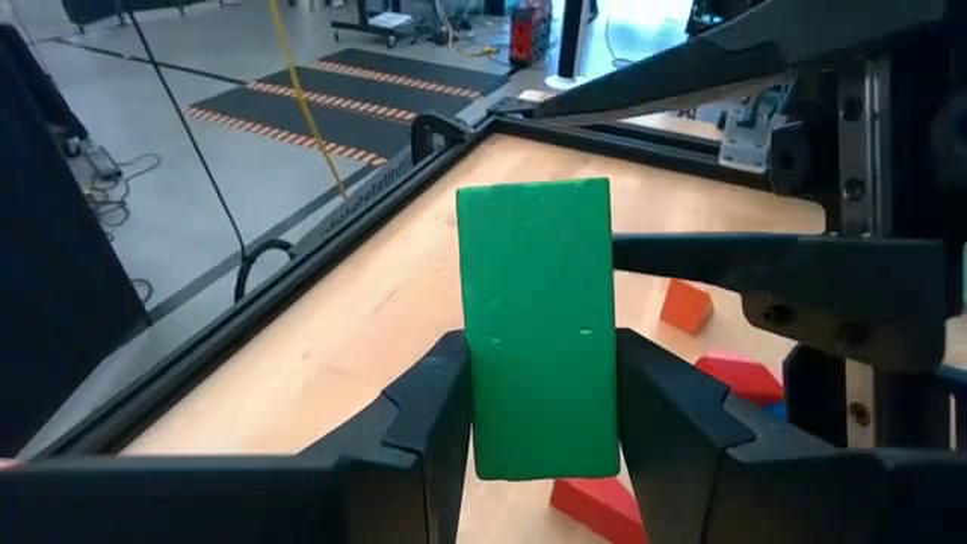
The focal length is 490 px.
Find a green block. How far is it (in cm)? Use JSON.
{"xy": [535, 225], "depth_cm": 9.7}
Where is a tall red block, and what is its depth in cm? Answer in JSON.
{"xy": [593, 499], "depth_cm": 24.3}
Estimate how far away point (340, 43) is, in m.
4.178
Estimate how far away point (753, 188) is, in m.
0.554
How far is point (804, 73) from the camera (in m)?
0.110
